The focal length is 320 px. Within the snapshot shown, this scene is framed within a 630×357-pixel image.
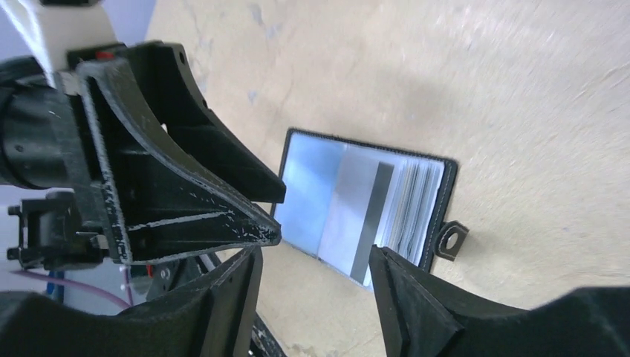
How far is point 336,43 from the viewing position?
0.282m

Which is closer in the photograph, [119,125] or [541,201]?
[119,125]

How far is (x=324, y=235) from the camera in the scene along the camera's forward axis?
257 mm

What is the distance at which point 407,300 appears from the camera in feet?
0.304

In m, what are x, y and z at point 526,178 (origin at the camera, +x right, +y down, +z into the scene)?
(0.119, -0.002, 0.185)

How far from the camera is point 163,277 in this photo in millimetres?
431

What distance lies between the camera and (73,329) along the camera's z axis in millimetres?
42

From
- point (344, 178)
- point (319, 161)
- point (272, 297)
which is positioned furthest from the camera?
point (272, 297)

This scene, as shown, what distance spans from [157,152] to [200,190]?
1.18 inches

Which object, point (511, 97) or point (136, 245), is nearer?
point (136, 245)

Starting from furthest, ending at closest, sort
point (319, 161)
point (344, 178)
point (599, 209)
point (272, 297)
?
point (272, 297) → point (319, 161) → point (344, 178) → point (599, 209)

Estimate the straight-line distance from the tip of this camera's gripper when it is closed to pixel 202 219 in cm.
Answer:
7.0

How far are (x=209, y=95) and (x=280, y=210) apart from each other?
0.678 feet

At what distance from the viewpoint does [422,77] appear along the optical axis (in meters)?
0.229

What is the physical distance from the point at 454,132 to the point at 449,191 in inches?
1.56

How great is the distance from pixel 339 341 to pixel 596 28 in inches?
10.40

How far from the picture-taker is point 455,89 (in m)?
0.214

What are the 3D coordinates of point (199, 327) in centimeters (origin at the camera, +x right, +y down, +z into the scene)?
(-2.8, 3.4, 7.5)

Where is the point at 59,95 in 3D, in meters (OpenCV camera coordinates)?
(-0.111, -0.037, 0.135)

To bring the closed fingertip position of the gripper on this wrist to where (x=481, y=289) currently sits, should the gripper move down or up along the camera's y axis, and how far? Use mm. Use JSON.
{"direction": "down", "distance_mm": 30}

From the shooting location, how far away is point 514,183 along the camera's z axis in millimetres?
188

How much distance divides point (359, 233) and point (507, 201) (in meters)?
0.096

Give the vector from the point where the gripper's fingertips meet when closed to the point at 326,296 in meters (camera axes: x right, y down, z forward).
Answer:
(0.007, 0.060, 0.125)

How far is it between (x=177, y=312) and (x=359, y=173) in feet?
0.589

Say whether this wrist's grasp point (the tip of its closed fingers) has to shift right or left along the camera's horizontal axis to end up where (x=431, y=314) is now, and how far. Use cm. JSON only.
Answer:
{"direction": "right", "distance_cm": 2.7}

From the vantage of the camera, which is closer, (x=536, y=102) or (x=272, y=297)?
(x=536, y=102)

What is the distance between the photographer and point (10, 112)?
6.00 inches
